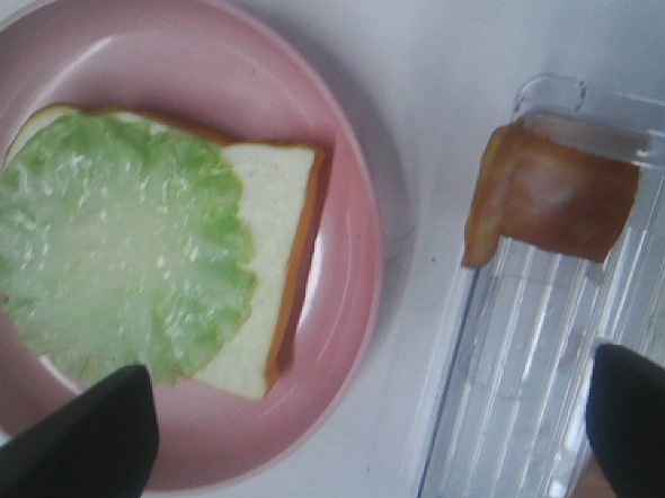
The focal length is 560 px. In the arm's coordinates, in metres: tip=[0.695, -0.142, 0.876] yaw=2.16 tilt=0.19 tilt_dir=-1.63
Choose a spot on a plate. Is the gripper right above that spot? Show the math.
Plate: at (196, 61)
Where the gripper would land: (401, 245)
Error right in the picture ≈ -0.091 m
Error up in the picture ≈ 0.078 m
Picture right, in the arm's axes = (cos(yaw), sin(yaw)) = (cos(2.16), sin(2.16)) = (-0.556, 0.831)
Picture up, in the arm's axes = (-sin(yaw), cos(yaw)) = (-0.831, -0.556)
Move = error right * picture right + error up * picture up = -0.091 * (-0.556, 0.831) + 0.078 * (-0.831, -0.556) = (-0.014, -0.119) m
New position = tip + move = (0.695, -0.142) + (-0.014, -0.119) = (0.681, -0.261) m
Distance to move = sqrt((-0.014)^2 + (-0.119)^2) = 0.120 m
Lined up (within 0.02 m)? 0.120 >= 0.02, so no
